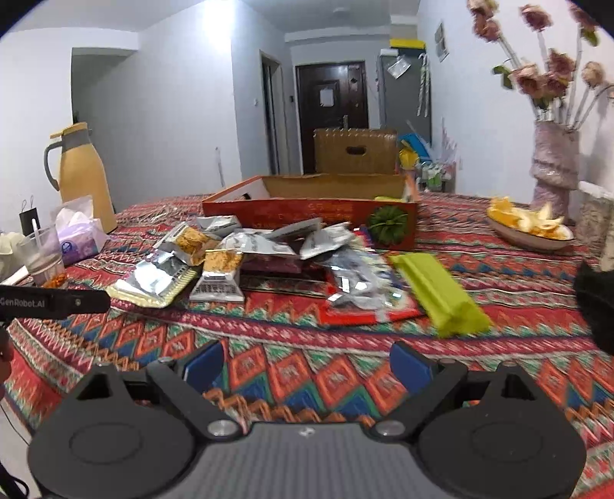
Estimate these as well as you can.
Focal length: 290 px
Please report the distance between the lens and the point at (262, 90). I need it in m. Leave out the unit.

3.01

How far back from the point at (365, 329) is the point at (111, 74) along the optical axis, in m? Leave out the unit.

2.12

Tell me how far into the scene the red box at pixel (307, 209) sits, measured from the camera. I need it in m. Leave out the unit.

0.38

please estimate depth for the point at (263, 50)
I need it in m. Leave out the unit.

2.80

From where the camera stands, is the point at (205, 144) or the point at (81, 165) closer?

point at (81, 165)

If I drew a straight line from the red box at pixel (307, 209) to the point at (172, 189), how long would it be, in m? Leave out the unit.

3.24

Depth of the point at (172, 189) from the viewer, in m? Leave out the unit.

3.02

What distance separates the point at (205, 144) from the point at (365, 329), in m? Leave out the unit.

3.06

